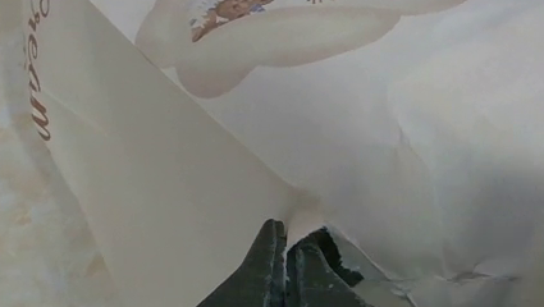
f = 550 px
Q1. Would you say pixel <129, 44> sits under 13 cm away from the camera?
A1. no

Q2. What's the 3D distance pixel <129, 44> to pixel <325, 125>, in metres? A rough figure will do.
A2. I get 0.09 m.

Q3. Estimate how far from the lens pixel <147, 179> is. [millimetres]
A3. 207 mm, roughly.

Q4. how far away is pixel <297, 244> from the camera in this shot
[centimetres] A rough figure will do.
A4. 13 cm from the camera.

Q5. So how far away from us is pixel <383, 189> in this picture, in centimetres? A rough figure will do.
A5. It's about 12 cm away.

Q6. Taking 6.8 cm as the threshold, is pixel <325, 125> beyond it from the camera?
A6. yes

